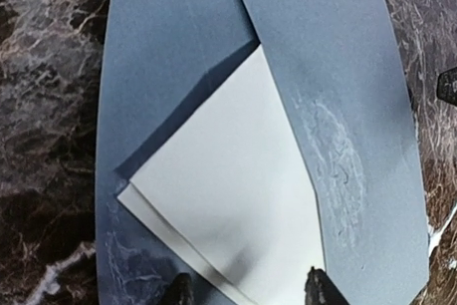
<question>For a viewer looking at a mirror reflection of this photo, which item sits on the left-hand side, the letter @ column 242, row 173 or the grey envelope @ column 312, row 4?</question>
<answer>The grey envelope</answer>
<question>With x growing to the right, is centre_x minus the grey envelope @ column 312, row 4's x greater than zero?</question>
<answer>No</answer>
<question>Pulling a blind down over this picture from the top, which disappears first: the grey envelope @ column 312, row 4 or the letter @ column 242, row 173?</question>
<answer>The grey envelope</answer>
<question>In a top-to-bottom list of what's in the photo, would the letter @ column 242, row 173 be placed ahead of the grey envelope @ column 312, row 4?</question>
<answer>No</answer>
